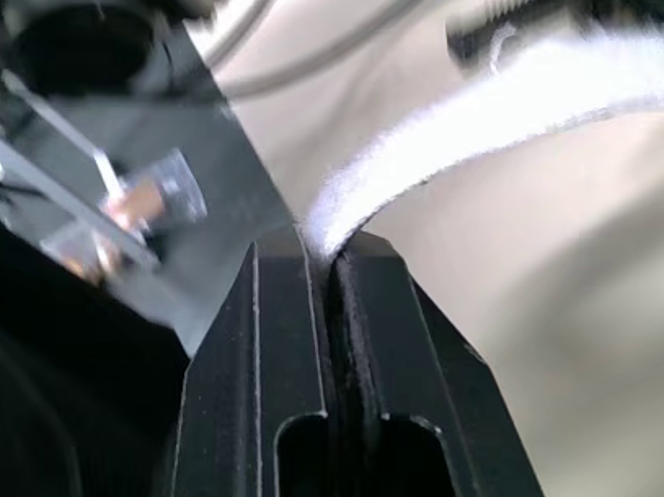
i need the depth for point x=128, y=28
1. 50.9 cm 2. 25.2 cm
2.
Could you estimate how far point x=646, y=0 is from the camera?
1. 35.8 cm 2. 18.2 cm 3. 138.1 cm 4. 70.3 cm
2.
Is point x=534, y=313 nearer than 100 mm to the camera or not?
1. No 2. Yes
1.
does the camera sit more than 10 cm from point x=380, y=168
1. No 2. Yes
1.
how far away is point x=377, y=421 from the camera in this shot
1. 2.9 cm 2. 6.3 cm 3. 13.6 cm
2.
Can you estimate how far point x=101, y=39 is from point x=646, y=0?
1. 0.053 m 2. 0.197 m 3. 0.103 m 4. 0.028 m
2.
